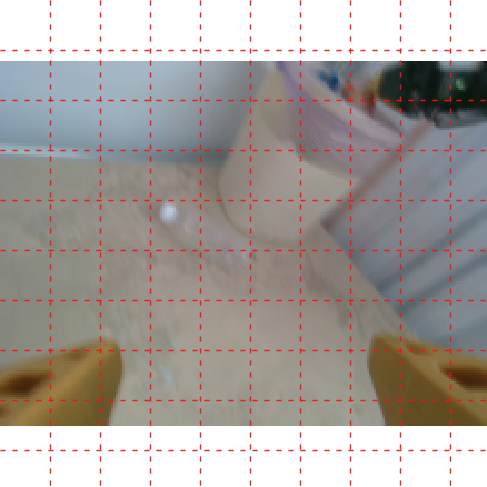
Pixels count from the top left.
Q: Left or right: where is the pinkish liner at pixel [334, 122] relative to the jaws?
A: right
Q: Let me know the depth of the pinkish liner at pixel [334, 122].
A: 17.1 in
